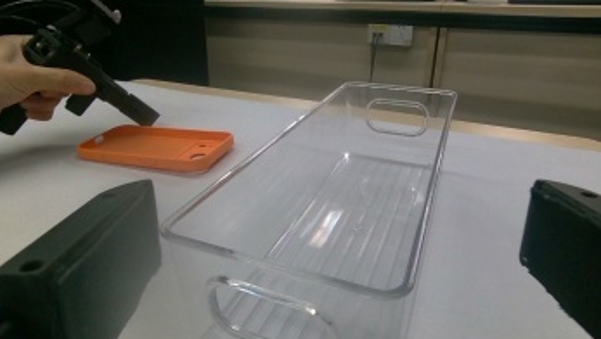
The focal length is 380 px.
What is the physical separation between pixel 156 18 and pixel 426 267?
1506 millimetres

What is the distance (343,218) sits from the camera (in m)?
0.28

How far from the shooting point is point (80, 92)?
0.37 meters

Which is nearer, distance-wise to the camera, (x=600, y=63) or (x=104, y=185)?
(x=104, y=185)

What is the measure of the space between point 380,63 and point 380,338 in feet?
4.98

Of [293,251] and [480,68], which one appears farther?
[480,68]

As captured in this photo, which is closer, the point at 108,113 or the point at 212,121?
the point at 212,121

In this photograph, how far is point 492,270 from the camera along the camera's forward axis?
22.9 cm

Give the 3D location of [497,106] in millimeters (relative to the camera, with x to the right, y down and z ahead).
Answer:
(763, -245, 1439)

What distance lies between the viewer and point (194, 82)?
4.989ft

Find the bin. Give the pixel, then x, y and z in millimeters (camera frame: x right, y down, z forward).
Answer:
[319, 211], at (15, 33, 291)

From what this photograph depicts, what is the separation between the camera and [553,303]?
205mm

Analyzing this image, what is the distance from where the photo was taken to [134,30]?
4.891 ft

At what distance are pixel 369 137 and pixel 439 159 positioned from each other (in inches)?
6.50

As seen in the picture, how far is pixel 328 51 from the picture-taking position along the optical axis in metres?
1.59

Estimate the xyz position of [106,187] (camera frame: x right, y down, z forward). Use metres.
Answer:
(-0.171, 0.016, 0.332)

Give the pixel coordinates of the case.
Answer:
[155, 147]

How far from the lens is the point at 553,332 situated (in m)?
0.19

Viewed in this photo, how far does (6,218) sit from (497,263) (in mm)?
357
